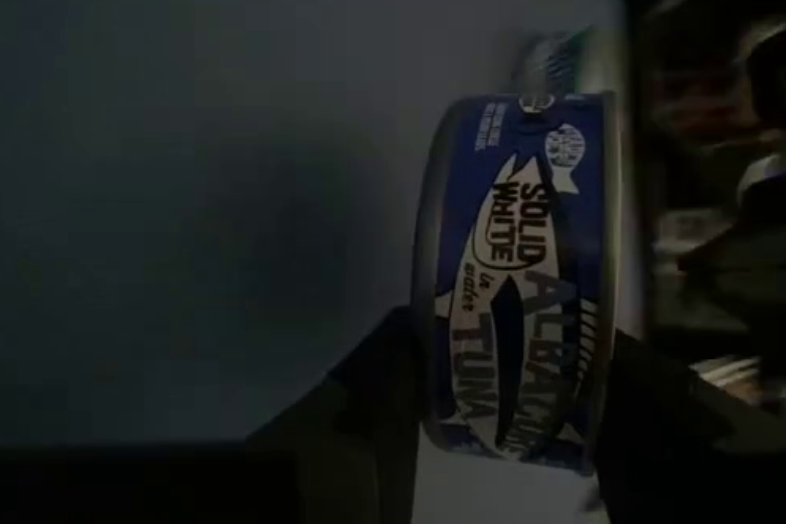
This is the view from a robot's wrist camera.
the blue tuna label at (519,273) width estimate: 3 centimetres
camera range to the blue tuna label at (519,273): 8 centimetres
